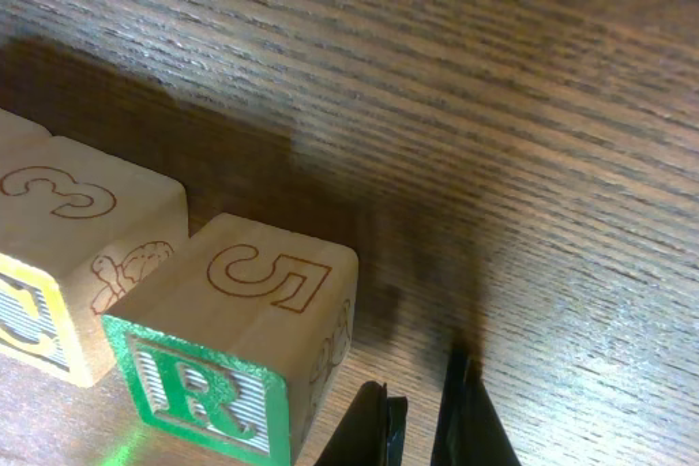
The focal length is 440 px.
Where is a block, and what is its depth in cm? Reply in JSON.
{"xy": [75, 222], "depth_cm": 7.1}
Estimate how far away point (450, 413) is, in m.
0.081
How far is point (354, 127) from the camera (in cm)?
7.0
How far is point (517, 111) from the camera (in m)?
0.062
